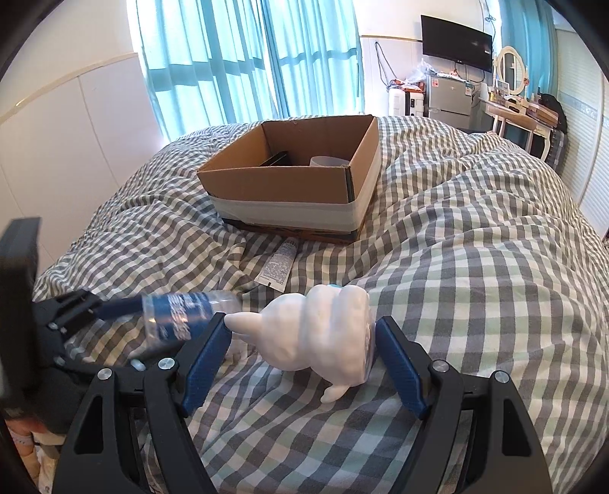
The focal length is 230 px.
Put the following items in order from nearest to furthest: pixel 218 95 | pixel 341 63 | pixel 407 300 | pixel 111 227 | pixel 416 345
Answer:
pixel 416 345 → pixel 407 300 → pixel 111 227 → pixel 218 95 → pixel 341 63

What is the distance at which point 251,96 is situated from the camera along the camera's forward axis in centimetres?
159.2

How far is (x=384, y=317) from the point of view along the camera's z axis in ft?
0.34

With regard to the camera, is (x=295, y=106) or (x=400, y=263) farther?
(x=295, y=106)

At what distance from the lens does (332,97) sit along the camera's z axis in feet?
6.57

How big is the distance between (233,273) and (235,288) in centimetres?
1.8

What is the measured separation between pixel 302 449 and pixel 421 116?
6.861ft

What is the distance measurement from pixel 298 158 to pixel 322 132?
75 millimetres

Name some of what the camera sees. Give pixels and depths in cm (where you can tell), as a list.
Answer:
- open cardboard box [289, 182]: 24.5 cm
- white tube [278, 266]: 26.8 cm
- white spiral shell-shaped toy [324, 331]: 9.1 cm
- bottle [179, 308]: 16.4 cm
- white cup [327, 162]
- checked quilt [476, 266]: 12.2 cm

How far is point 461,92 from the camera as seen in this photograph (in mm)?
1236

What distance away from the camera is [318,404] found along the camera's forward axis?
0.11 metres

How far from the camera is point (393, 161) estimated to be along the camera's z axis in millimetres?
407

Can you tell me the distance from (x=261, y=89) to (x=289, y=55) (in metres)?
0.51

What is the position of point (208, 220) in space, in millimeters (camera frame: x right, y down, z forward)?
(-146, -53, 335)

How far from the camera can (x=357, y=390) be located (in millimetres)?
102

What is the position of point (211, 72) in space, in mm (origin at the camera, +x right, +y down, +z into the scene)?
(-610, -1196, 1103)

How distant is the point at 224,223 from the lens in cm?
35.6

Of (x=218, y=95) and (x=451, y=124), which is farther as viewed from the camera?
(x=451, y=124)
